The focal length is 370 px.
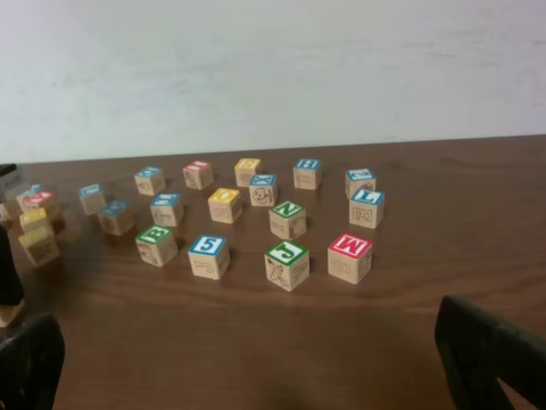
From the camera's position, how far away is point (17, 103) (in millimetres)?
620

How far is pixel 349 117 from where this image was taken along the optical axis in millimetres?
591

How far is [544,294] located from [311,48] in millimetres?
408

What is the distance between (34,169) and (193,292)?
1.665ft

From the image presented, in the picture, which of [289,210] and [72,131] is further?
[72,131]

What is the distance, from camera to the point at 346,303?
326 mm

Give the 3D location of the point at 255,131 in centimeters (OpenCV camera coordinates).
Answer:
(-3.0, -12.2, 61.4)

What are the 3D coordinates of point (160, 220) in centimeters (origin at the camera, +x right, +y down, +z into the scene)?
(-13.8, 1.9, 44.5)

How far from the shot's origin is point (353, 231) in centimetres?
41.2

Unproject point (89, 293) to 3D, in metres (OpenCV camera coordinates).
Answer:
(-0.186, 0.089, 0.357)

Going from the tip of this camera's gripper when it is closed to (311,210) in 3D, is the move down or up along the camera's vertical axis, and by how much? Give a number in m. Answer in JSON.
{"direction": "up", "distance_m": 0.028}

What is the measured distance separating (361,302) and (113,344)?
0.705 ft

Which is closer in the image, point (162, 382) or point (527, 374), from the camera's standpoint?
point (527, 374)

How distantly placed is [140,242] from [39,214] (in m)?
0.171

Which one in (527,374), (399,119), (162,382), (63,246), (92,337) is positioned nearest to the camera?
(527,374)

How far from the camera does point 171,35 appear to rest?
0.545 m

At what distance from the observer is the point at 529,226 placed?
397mm

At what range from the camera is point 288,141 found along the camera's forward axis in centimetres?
61.9

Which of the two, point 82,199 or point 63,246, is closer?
point 63,246

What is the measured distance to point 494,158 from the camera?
53.0 cm

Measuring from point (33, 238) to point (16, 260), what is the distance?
48 millimetres

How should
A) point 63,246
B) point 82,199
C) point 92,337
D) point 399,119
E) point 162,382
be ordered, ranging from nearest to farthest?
1. point 162,382
2. point 92,337
3. point 63,246
4. point 82,199
5. point 399,119

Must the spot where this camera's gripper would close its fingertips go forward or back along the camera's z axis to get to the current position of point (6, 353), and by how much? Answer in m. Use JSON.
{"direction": "back", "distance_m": 0.026}

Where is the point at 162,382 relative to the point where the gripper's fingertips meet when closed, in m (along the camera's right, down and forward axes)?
(-0.074, 0.099, 0.176)

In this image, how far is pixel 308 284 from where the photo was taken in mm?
348

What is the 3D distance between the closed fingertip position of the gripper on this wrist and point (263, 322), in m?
0.228

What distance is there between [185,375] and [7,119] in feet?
2.072
